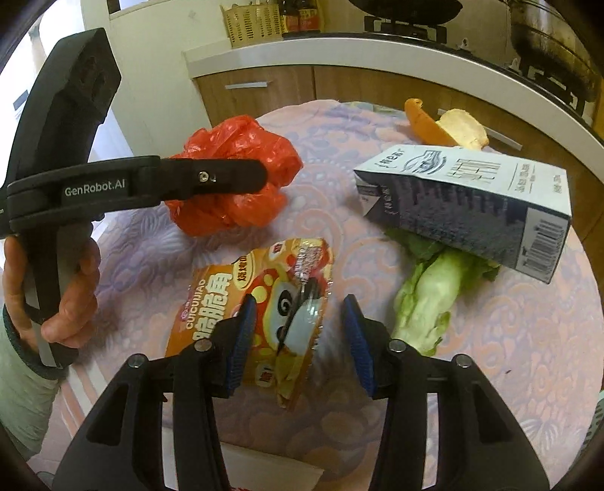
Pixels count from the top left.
Q1. Tell which is farther away: the pale green leafy vegetable stalk or the surface at x=122, y=360.
A1. the surface at x=122, y=360

Q2. Is a flat orange snack wrapper in the frame? Answer yes or no.
A2. yes

